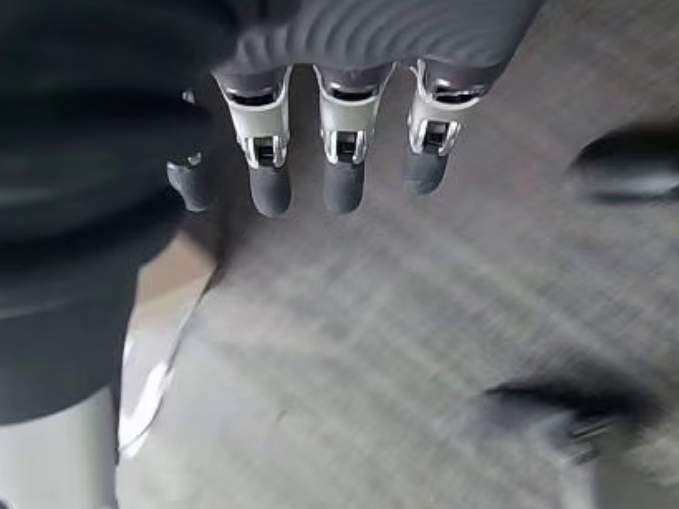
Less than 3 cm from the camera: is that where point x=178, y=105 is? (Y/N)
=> N
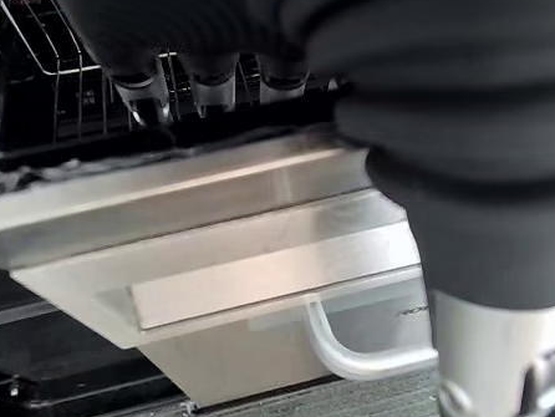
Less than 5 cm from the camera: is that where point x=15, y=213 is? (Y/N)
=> N
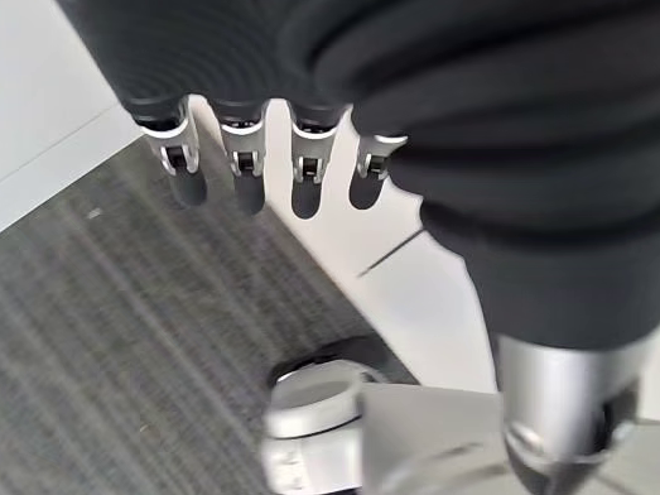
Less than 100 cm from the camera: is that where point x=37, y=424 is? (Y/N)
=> Y
